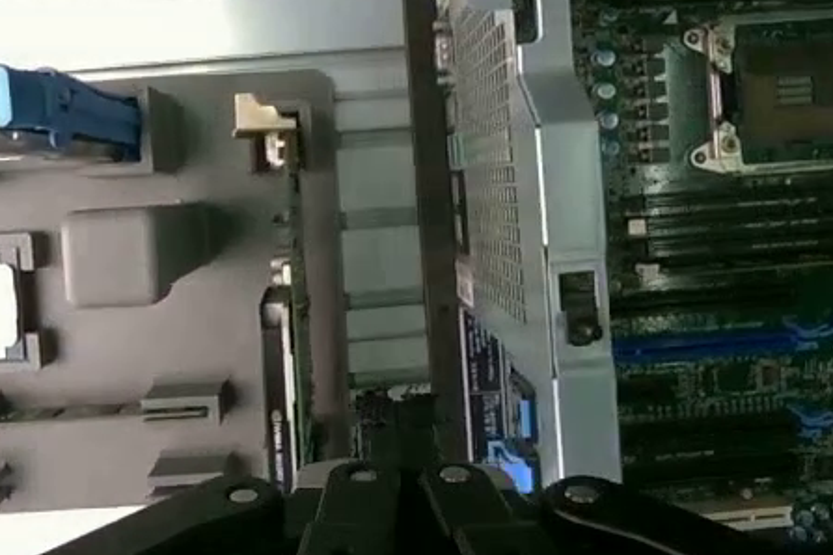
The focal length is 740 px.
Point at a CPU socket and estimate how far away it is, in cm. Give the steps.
Pixel: (792, 75)
Edges: (783, 14), (793, 172)
Span in pixels = √((793 − 783)² + (172 − 14)²) = 158 px
Physical span ≈ 7.4 cm
Depth = focal length × physical span / span in pixels = 740 × 7.4 / 158 = 34.7 cm
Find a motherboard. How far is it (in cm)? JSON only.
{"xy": [763, 41], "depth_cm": 34.1}
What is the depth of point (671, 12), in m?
0.341
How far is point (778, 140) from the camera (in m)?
0.343
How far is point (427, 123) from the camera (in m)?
0.344
